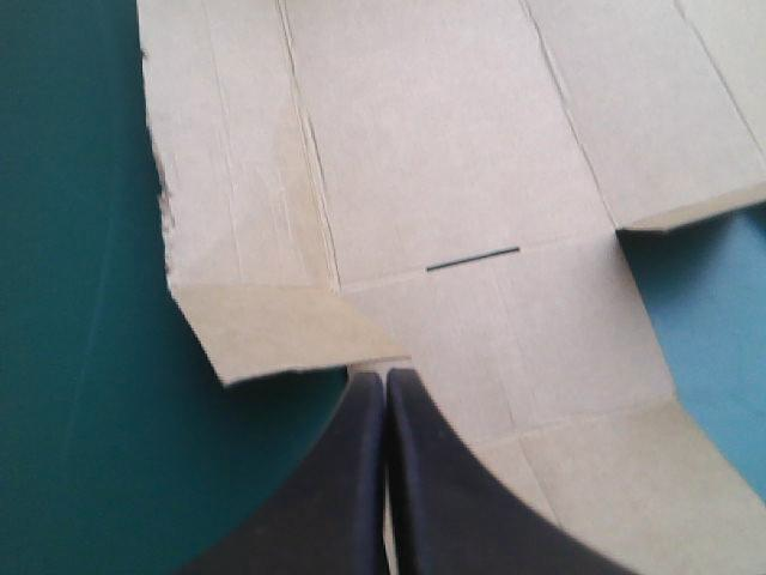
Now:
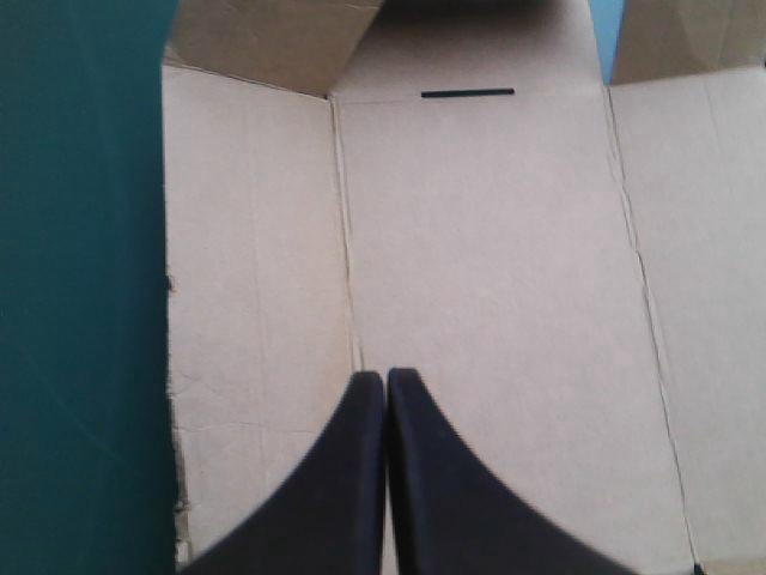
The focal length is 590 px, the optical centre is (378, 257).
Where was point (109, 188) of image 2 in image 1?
[98, 40]
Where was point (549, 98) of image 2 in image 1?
out of view
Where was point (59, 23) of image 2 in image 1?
out of view
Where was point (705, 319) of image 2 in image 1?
[598, 57]
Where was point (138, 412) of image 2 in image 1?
[136, 186]
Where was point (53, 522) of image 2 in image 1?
[76, 270]
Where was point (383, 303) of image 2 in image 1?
[326, 87]
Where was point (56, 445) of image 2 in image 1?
[74, 216]
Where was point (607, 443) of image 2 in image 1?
[528, 158]
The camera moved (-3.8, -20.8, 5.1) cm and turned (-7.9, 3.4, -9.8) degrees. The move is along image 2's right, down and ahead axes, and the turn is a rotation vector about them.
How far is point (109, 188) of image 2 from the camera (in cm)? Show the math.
Match in image 1: (98, 40)
Lens distortion: small
With the camera's turn undone = (98, 40) rotated by (7.9, -3.4, 9.8) degrees = (85, -120)
Shift in y = -120 - 188 = -308 px
Pixels from centre = -120 - 257 = -377 px
Depth = (focal length × move down - pixels from centre × move ahead) / shift = (590 × (-20.8) - (-377) × 5.1) / (-308) = (-12272 - (-1922.7)) / (-308) = -10349.3 / (-308) = 33.6 cm
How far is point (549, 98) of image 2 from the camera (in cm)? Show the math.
Match in image 1: out of view, so can't triangulate
Depth by eye ≈ 37.6 cm
